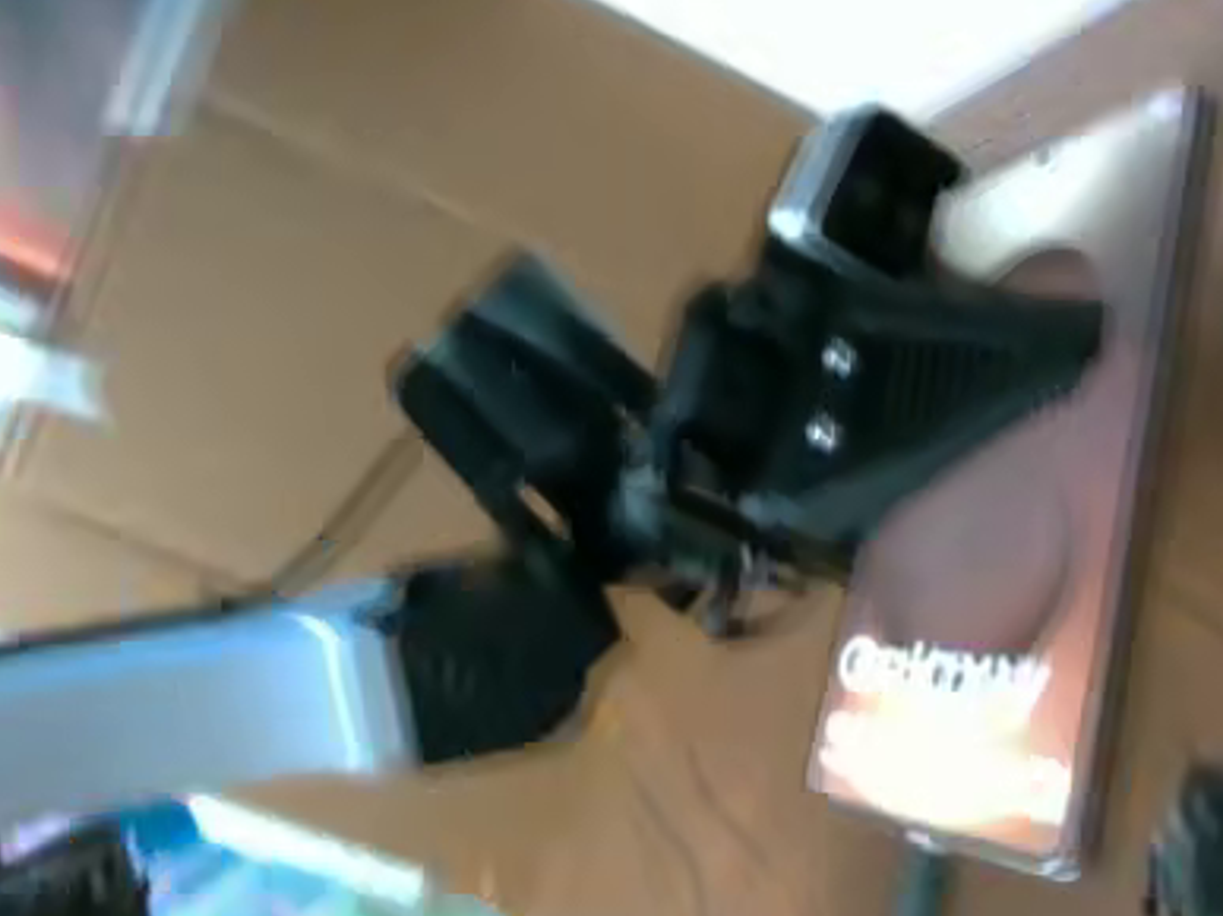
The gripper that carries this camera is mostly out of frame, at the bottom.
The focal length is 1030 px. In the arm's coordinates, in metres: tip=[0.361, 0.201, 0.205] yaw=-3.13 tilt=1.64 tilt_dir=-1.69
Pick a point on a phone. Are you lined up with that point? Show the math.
Phone: pixel (1034, 566)
Spot straight below the gripper: right of the image
Gap right in the image ≈ 0.031 m, after correcting for the viewing angle (in raw pixels, the point is left of the landing spot)
Gap up in the image ≈ 0.106 m
Image right, in the arm's axes = (cos(yaw), sin(yaw)) = (cos(-3.13), sin(-3.13)) = (-1.000, -0.012)
Image up, in the arm's axes = (-sin(yaw), cos(yaw)) = (0.012, -1.000)
Move = gap right × image right + gap up × image up = 0.031 × (-1.000, -0.012) + 0.106 × (0.012, -1.000) = (-0.030, -0.106) m
Target = tip + move = (0.361, 0.201) + (-0.030, -0.106) = (0.331, 0.095) m
Distance to move = √((-0.030)² + (-0.106)²) = 0.110 m
Lined up (within 0.02 m)? 0.110 ≥ 0.02, so no
